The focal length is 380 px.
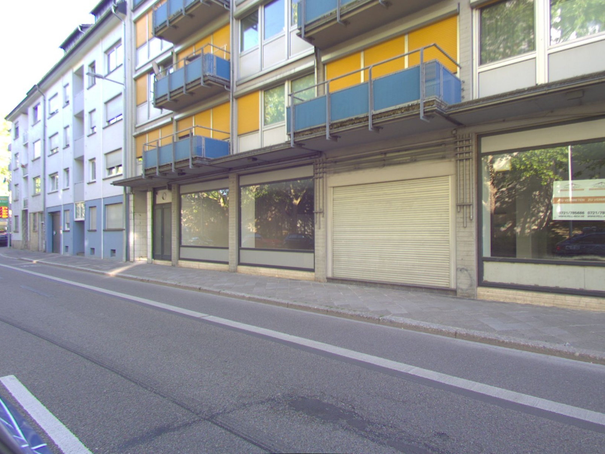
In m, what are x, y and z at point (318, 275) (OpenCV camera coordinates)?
(0.45, 1.34, 10.56)

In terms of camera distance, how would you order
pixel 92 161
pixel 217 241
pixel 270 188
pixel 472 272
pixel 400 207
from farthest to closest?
pixel 92 161 > pixel 217 241 > pixel 270 188 > pixel 400 207 > pixel 472 272

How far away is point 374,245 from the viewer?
949 centimetres

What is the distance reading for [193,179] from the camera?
14.7 meters

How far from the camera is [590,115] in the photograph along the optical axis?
6486 mm

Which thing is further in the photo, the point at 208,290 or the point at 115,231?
the point at 115,231

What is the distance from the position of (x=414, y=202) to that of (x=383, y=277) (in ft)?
6.33

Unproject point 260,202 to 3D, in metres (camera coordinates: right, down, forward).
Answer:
(-2.12, -1.22, 19.25)

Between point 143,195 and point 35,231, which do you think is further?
point 35,231

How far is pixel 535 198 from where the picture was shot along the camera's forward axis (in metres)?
11.8

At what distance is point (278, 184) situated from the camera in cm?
1239

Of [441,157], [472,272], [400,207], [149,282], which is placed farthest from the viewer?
[149,282]

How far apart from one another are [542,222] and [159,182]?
15234 millimetres

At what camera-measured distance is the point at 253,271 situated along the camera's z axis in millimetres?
12562

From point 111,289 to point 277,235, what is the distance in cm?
1014

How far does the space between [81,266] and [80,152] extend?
30.9 feet

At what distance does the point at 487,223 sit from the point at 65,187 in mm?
27456

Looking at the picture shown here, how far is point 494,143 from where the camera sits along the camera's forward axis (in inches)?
298

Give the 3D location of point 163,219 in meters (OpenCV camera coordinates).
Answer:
(-6.14, -0.33, 16.75)

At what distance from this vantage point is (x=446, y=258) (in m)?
8.24

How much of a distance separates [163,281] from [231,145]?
4.95 metres

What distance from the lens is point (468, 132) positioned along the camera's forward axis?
782cm

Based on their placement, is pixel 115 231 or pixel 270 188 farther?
pixel 115 231
